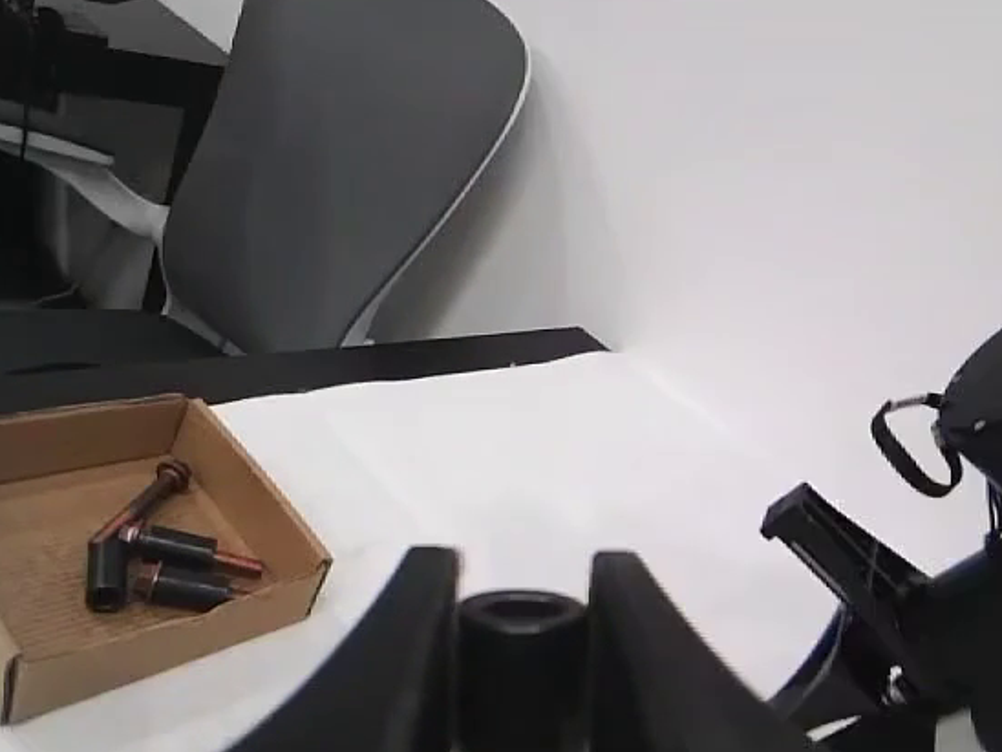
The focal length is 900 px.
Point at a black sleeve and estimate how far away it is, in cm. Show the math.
Position in the image: (522, 705)
Edges: (456, 719), (587, 719)
Apparent size = 587 - 456 = 131 px
True size: about 1.5 cm
Depth = focal length * true size / apparent size = 900 * 1.5 / 131 = 10.3 cm
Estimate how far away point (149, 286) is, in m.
1.54
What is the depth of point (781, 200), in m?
0.81
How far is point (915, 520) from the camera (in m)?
0.74
